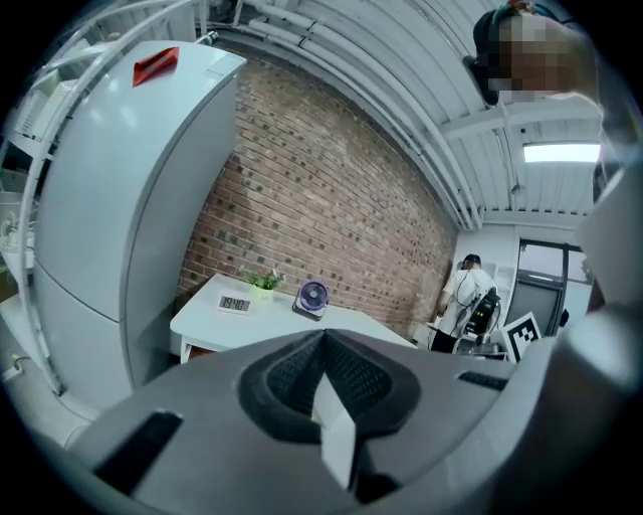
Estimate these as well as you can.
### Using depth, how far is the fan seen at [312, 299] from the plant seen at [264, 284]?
It comes to 9.7 inches.

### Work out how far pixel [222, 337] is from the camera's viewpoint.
It's 13.7 inches away.

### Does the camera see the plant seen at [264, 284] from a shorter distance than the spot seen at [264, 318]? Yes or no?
no

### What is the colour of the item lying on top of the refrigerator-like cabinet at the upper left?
The item is red.

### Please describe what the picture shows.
The picture shows a fisheye view of a room with a brick wall, a tall pale cabinet or refrigerator, a white table holding several small items, and two people on the right, with part of a gripper in the foreground.

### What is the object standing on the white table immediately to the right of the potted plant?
A small fan.

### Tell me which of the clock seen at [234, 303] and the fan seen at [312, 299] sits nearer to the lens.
The closer one is the clock.

